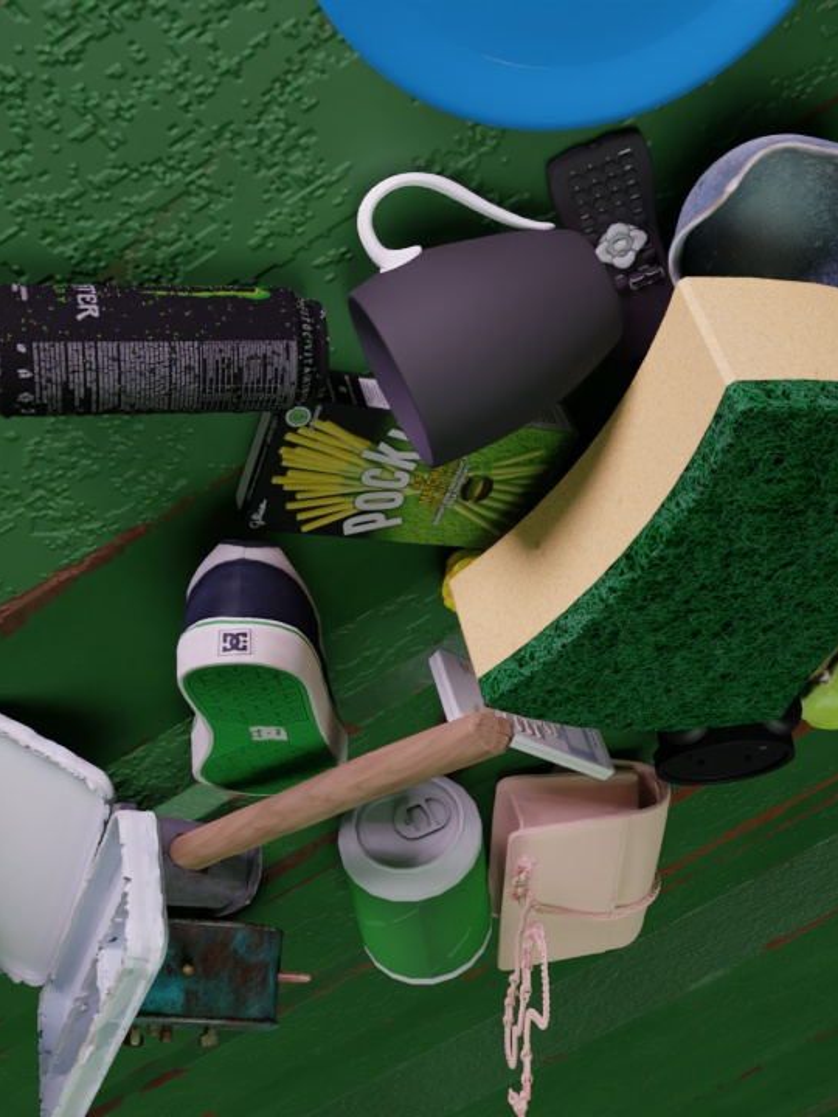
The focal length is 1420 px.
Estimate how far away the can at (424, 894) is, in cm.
90.6
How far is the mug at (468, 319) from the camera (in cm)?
60.7
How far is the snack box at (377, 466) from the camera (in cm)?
69.1
